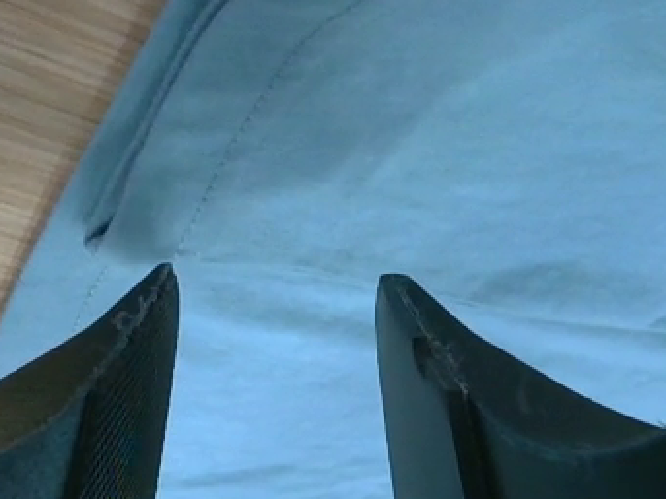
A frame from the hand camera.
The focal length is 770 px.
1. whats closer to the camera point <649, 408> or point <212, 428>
point <212, 428>
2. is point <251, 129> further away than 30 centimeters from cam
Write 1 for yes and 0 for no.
0
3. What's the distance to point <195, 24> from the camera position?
12.7 centimeters
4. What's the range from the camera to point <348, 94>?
14.7 centimeters
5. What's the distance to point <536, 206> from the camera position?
18.8 centimeters
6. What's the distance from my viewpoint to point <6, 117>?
13.8 centimeters
